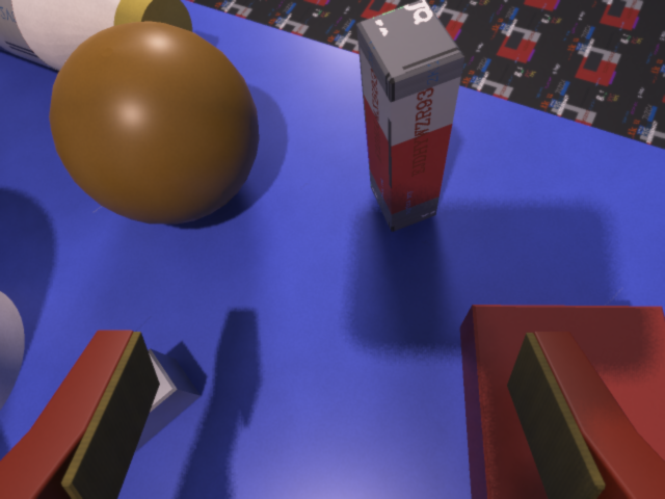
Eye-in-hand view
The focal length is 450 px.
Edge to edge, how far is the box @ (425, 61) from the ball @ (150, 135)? roughly 0.038 m
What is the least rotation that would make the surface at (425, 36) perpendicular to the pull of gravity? roughly 0 degrees
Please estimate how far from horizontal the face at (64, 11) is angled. roughly 53 degrees
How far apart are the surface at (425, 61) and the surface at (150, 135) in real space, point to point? roughly 0.077 m
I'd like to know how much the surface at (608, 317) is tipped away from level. roughly 0 degrees
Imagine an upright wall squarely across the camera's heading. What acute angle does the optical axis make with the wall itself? roughly 25 degrees
